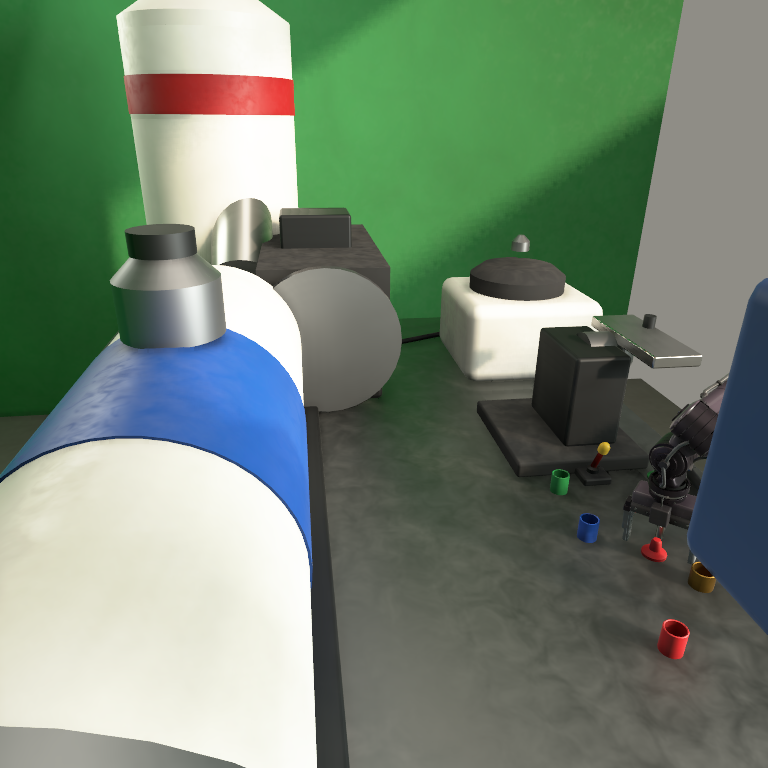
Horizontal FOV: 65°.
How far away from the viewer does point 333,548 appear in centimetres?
120.8

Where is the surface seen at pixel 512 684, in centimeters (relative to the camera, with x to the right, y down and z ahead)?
(19.7, 46.1, 92.2)

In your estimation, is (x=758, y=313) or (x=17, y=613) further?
(x=17, y=613)

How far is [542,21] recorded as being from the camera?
9.756ft

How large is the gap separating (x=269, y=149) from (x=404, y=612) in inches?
60.20

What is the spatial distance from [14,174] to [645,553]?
10.483 feet

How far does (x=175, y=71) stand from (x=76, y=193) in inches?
60.09

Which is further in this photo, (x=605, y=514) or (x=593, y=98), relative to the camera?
(x=593, y=98)

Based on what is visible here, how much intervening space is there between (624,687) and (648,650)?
96mm

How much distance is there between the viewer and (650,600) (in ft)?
3.563

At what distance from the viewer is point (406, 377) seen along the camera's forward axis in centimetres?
200.7

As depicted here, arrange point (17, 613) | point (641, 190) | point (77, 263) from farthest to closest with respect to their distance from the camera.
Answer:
point (641, 190) > point (77, 263) > point (17, 613)

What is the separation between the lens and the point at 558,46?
302.9 centimetres

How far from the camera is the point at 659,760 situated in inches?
32.08

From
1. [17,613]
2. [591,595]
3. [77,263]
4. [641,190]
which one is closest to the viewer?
[17,613]

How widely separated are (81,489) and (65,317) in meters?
3.003

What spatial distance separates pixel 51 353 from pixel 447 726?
10.413 feet

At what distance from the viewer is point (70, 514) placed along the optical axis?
0.580m

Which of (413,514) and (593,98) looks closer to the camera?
(413,514)

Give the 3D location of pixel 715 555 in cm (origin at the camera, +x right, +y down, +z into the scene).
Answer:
(25.3, 13.1, 45.9)

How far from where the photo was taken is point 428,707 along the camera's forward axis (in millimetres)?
885

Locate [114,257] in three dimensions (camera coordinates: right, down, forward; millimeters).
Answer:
(-1409, -661, 3145)

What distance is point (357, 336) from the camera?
1.666 meters
